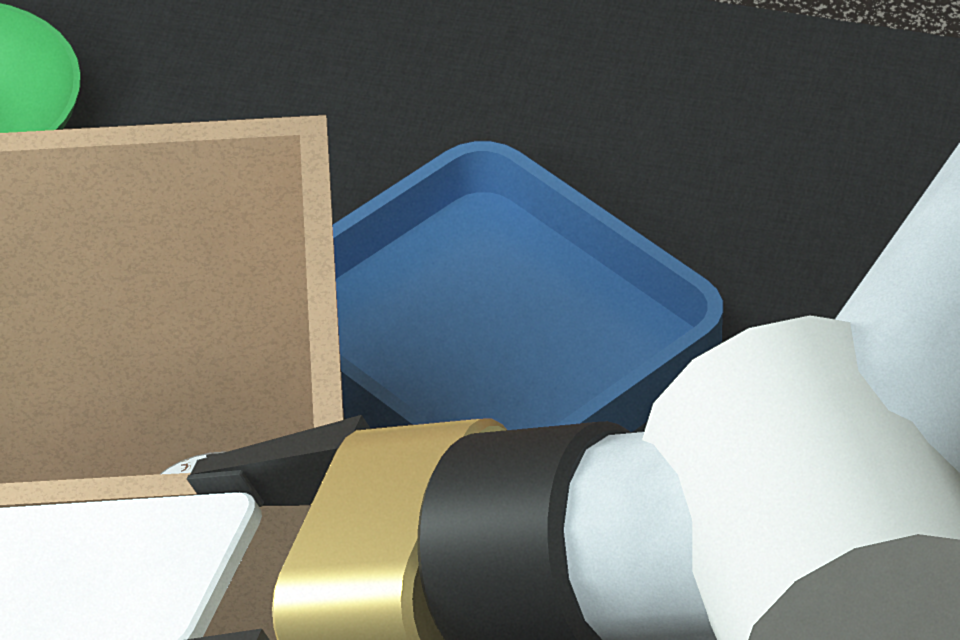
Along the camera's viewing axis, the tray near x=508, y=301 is 6.3 ft out.
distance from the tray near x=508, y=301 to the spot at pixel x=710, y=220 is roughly 0.4 ft
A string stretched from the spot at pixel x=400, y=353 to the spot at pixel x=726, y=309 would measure 0.5 ft.
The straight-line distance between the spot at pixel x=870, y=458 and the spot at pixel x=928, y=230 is 0.3 ft.
